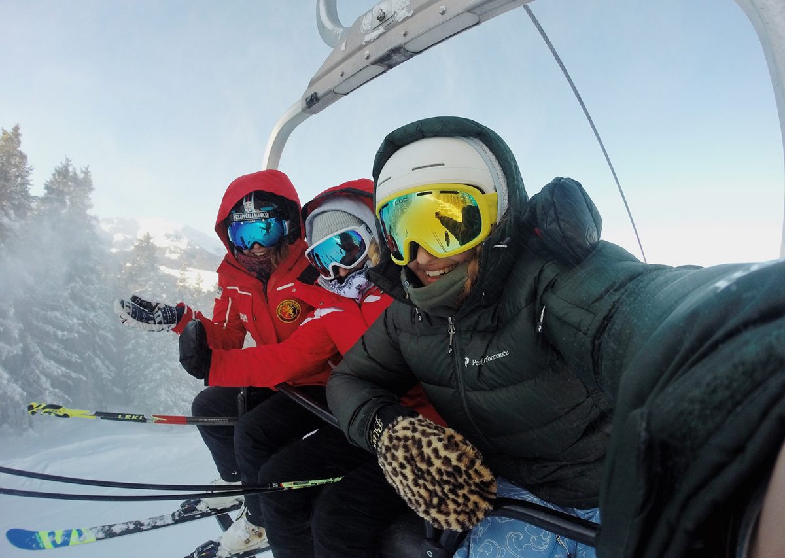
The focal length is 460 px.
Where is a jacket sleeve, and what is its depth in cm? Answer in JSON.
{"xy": [369, 379], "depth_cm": 112.2}
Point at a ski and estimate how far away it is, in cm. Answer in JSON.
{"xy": [103, 530], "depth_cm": 146.8}
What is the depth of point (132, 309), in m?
1.853
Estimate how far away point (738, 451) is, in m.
0.376
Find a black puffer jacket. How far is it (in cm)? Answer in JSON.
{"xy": [491, 348], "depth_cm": 87.1}
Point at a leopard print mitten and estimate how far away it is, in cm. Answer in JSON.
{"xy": [436, 472], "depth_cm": 83.8}
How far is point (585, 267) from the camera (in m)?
0.727
